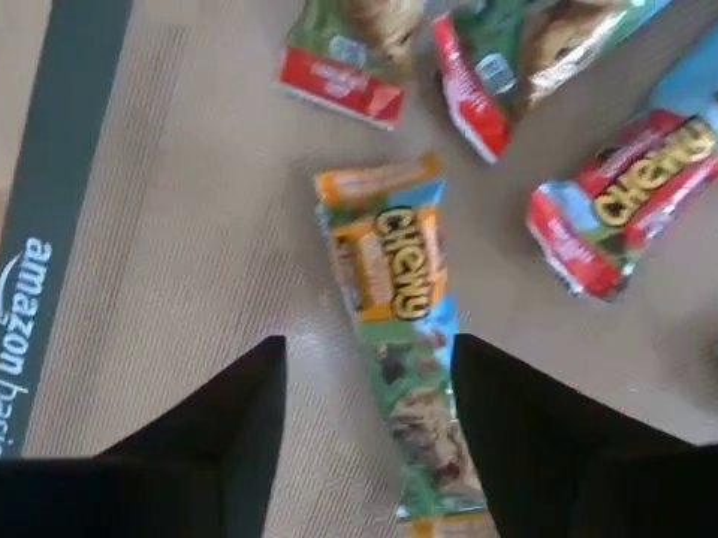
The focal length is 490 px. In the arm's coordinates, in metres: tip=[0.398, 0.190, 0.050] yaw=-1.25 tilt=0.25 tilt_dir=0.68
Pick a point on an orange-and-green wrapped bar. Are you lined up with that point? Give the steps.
Orange-and-green wrapped bar: pixel (398, 323)
Where the gripper would land: (368, 313)
Offset right in the picture ≈ 0.010 m
Offset up in the picture ≈ -0.002 m
Picture right, in the arm's axes = (cos(yaw), sin(yaw)) = (cos(-1.25), sin(-1.25)) = (0.315, -0.949)
Picture up, in the arm's axes = (-sin(yaw), cos(yaw)) = (0.949, 0.315)
Move = offset right · picture right + offset up · picture up = 0.010 · (0.315, -0.949) + (-0.002) · (0.949, 0.315) = (0.001, -0.010) m
Goal = tip + move = (0.398, 0.190) + (0.001, -0.010) = (0.399, 0.180) m
Length of the move = √(0.001² + (-0.010)²) = 0.010 m
Lined up (within 0.02 m)? 0.010 < 0.02, so yes
